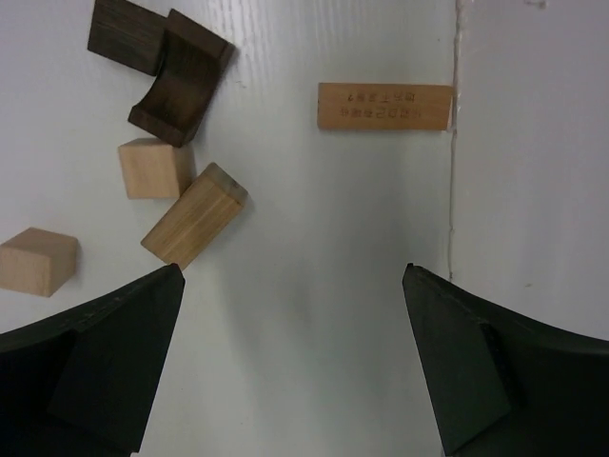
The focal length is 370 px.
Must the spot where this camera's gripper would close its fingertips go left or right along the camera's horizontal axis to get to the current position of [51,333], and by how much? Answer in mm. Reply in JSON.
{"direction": "left", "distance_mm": 50}

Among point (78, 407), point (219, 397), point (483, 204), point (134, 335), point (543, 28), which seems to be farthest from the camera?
point (219, 397)

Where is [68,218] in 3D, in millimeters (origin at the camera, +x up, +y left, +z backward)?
(7, 154, -237)

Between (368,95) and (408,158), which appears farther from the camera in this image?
(408,158)

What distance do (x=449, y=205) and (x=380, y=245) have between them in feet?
0.170

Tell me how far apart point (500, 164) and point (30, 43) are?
27.6cm

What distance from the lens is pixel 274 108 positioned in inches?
8.48

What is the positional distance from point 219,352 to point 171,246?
0.109 meters

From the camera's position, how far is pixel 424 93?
204 millimetres

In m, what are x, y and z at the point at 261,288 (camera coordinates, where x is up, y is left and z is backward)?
(-0.041, 0.033, -0.261)

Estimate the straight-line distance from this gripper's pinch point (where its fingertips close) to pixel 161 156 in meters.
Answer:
0.100

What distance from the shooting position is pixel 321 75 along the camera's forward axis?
209 mm

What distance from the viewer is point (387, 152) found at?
0.227 m

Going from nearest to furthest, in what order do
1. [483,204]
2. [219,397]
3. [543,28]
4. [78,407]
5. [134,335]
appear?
1. [78,407]
2. [134,335]
3. [543,28]
4. [483,204]
5. [219,397]

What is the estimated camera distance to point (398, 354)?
0.288 meters

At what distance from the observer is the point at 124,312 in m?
0.105

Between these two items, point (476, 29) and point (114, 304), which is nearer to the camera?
point (114, 304)

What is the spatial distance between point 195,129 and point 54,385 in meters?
0.160

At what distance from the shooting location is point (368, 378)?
0.975ft

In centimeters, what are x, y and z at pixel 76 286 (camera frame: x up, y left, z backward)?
(-3.9, 16.0, -25.5)

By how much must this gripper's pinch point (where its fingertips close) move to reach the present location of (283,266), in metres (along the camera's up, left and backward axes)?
(-0.007, 0.010, -0.106)

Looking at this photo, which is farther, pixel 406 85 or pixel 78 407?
pixel 406 85

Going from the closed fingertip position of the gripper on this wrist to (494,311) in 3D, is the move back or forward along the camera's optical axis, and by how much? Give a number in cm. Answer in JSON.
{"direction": "back", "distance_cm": 5.6}

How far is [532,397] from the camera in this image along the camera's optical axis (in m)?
0.066

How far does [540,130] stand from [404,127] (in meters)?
0.085

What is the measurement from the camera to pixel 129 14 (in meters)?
0.177

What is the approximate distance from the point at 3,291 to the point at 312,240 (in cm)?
21.7
